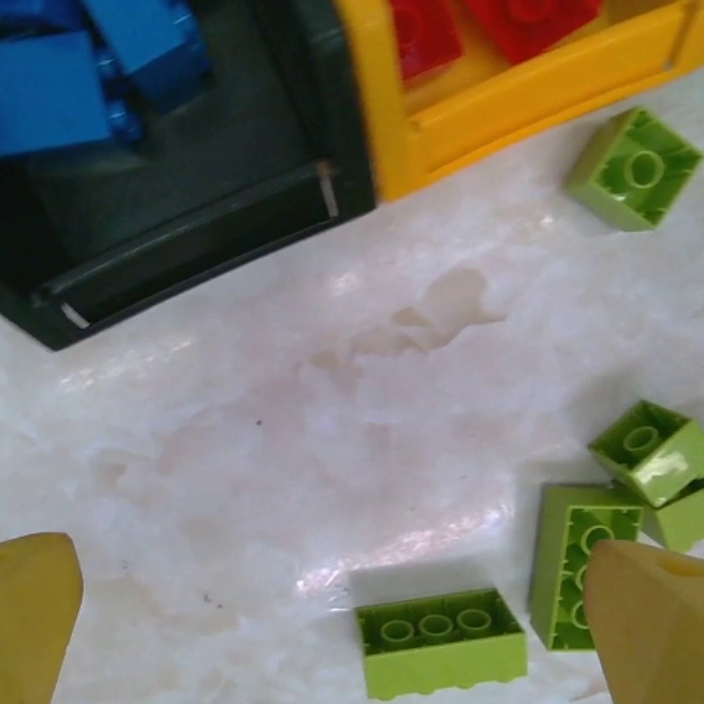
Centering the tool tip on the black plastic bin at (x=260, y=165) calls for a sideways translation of 2.7 cm left.
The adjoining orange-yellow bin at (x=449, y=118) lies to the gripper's right.
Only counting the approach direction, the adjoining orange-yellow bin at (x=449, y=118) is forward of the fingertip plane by 11.9 cm.
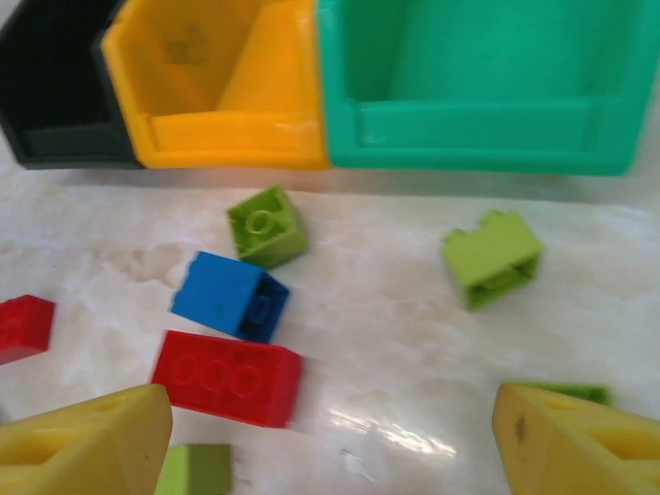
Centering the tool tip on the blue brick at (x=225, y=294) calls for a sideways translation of 4.7 cm left.
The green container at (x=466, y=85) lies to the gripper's right.
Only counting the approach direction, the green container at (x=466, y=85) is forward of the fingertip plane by 16.7 cm.
